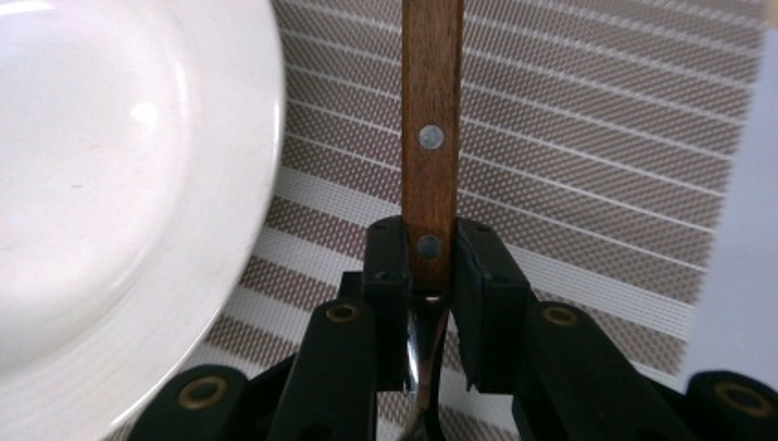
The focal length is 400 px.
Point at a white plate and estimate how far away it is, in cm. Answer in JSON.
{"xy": [142, 79], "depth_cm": 15.5}
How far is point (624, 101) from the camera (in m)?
0.142
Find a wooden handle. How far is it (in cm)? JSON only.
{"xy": [441, 43], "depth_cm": 7.9}
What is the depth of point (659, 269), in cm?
13.1
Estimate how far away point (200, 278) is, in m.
0.116
